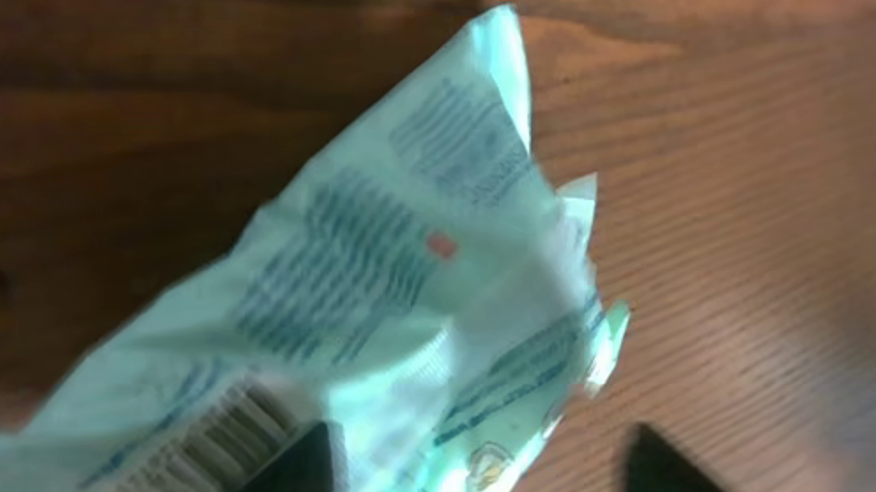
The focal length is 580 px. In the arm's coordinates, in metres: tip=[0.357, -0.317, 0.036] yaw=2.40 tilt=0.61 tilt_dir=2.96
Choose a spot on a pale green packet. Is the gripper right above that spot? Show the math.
Pale green packet: pixel (393, 317)
Going straight down, the gripper lands at: (424, 415)
Gap right in the picture ≈ -0.005 m
Gap up in the picture ≈ 0.019 m
Picture right, in the arm's axes = (cos(yaw), sin(yaw)) = (cos(2.40), sin(2.40)) = (-0.737, 0.675)
Picture up, in the arm's axes = (-sin(yaw), cos(yaw)) = (-0.675, -0.737)
Move = gap right · picture right + gap up · picture up = -0.005 · (-0.737, 0.675) + 0.019 · (-0.675, -0.737) = (-0.009, -0.017) m
Target = tip + move = (0.357, -0.317) + (-0.009, -0.017) = (0.348, -0.334) m
Distance to move = √((-0.009)² + (-0.017)²) = 0.019 m
Lined up (within 0.02 m)? 0.019 < 0.02, so yes
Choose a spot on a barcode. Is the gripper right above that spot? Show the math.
Barcode: pixel (209, 461)
Going straight down, the gripper lands at: (424, 415)
Gap right in the picture ≈ -0.038 m
Gap up in the picture ≈ 0.002 m
Picture right, in the arm's axes = (cos(yaw), sin(yaw)) = (cos(2.40), sin(2.40)) = (-0.737, 0.675)
Picture up, in the arm's axes = (-sin(yaw), cos(yaw)) = (-0.675, -0.737)
Move = gap right · picture right + gap up · picture up = -0.038 · (-0.737, 0.675) + 0.002 · (-0.675, -0.737) = (0.027, -0.027) m
Target = tip + move = (0.357, -0.317) + (0.027, -0.027) = (0.384, -0.344) m
Distance to move = √(0.027² + (-0.027)²) = 0.038 m
Lined up (within 0.02 m)? 0.038 ≥ 0.02, so no
